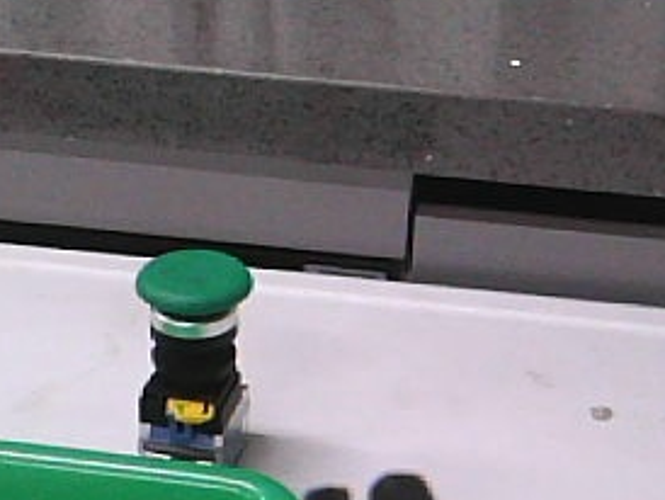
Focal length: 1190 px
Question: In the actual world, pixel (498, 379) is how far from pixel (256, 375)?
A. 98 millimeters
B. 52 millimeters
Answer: A. 98 millimeters

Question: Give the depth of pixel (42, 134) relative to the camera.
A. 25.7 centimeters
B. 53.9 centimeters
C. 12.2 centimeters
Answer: B. 53.9 centimeters

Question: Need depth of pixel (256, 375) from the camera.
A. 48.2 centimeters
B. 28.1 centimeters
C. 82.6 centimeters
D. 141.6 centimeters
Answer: A. 48.2 centimeters

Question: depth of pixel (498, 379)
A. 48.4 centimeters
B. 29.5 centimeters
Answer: A. 48.4 centimeters

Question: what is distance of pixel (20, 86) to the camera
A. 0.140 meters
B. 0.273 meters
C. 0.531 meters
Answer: C. 0.531 meters

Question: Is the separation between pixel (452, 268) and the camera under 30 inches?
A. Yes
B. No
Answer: A. Yes

